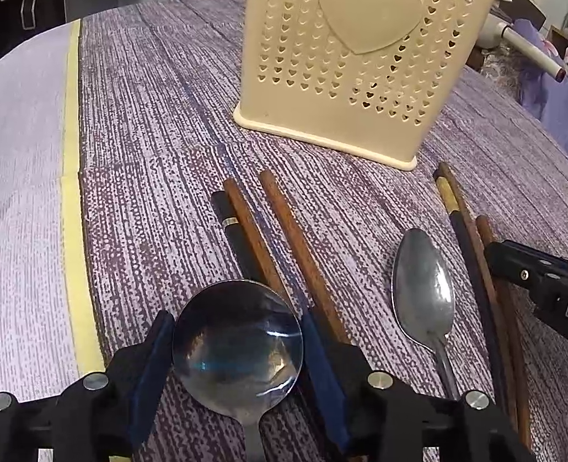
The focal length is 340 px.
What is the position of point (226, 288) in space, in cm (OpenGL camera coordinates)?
(-2.0, -2.0, -11.6)

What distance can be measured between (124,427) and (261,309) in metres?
0.06

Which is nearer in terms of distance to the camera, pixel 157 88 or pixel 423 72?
pixel 423 72

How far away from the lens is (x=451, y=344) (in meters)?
0.14

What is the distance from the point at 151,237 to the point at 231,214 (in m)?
0.04

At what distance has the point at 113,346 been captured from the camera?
0.369ft

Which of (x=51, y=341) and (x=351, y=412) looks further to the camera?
(x=51, y=341)

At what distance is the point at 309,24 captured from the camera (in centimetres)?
16.0

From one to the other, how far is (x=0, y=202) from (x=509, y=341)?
0.954ft

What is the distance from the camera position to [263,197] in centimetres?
17.9

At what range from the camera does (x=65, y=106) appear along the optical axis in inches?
8.00

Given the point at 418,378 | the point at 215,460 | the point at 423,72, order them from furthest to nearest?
1. the point at 423,72
2. the point at 418,378
3. the point at 215,460

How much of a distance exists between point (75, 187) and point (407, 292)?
6.92 inches

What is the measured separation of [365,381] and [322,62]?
0.552 feet

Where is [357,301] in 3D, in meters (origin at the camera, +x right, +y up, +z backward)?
(0.034, -0.032, -0.150)

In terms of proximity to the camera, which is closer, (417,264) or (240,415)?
(240,415)

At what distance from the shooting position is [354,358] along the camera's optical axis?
0.293 ft

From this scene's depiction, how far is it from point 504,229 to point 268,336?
200 millimetres

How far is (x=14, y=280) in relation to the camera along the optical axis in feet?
0.38

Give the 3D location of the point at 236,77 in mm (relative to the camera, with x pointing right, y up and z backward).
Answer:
(-37, 130, -264)

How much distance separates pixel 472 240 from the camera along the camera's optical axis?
0.19 meters

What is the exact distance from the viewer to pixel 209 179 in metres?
0.18

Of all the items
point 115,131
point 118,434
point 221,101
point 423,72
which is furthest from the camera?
point 221,101
